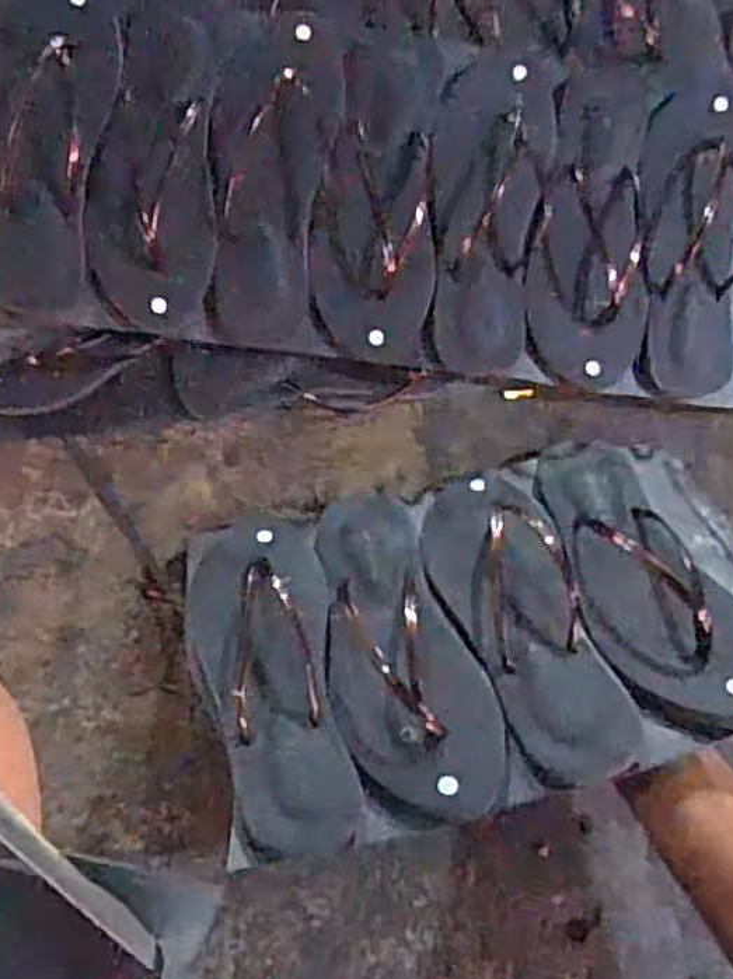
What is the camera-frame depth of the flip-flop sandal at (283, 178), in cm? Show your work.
Edges: (298, 12), (241, 344)
Actual size across the view ≈ 27.3 cm
Size in the image = sqrt((298 - 241)^2 + (344 - 12)^2) = 337 px
Focal length ≈ 900 px
Distance from the camera = focal length * actual size / size in the image = 900 * 27.3 / 337 = 72.9 cm
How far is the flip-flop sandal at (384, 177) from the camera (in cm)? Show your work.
Edges: (382, 32), (371, 362)
Actual size across the view ≈ 26.6 cm
Size in the image = sqrt((382 - 371)^2 + (362 - 32)^2) = 330 px
Distance from the camera = focal length * actual size / size in the image = 900 * 26.6 / 330 = 72.5 cm
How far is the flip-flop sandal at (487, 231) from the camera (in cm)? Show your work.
Edges: (509, 48), (463, 374)
Actual size across the view ≈ 27.0 cm
Size in the image = sqrt((509 - 463)^2 + (374 - 48)^2) = 329 px
Distance from the camera = focal length * actual size / size in the image = 900 * 27.0 / 329 = 73.9 cm
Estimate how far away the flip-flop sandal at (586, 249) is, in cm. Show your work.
Edges: (586, 71), (586, 390)
Actual size across the view ≈ 25.8 cm
Size in the image = 390 - 71 = 319 px
Distance from the camera = focal length * actual size / size in the image = 900 * 25.8 / 319 = 72.8 cm
